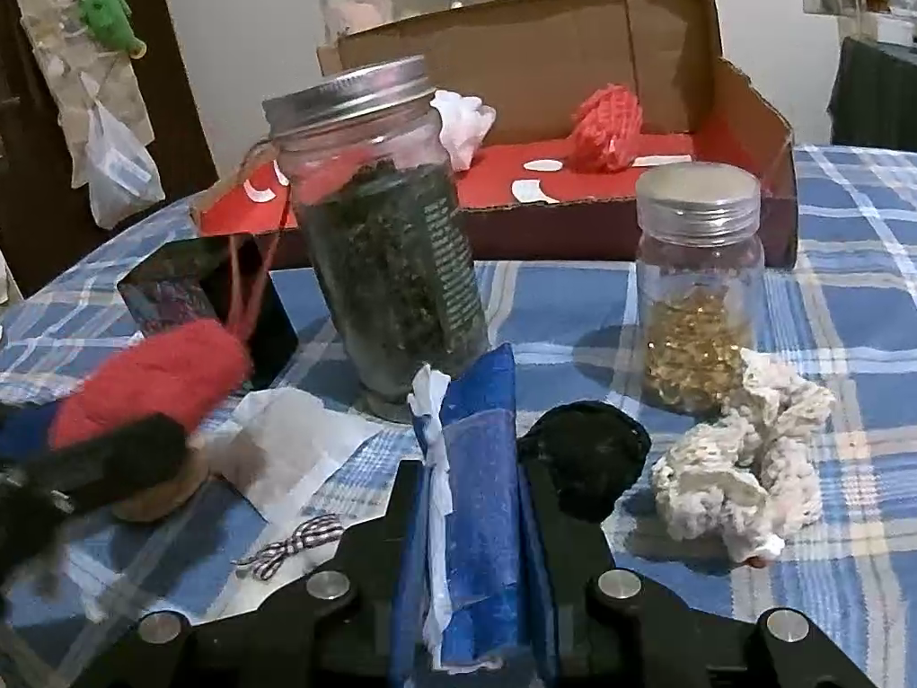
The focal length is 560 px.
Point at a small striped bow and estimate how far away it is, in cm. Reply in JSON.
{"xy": [292, 540], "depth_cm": 15.3}
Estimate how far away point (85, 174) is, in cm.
114.5
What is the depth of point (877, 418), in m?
0.155
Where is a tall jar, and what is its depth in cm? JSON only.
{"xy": [392, 248], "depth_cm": 17.4}
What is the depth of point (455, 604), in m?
0.092
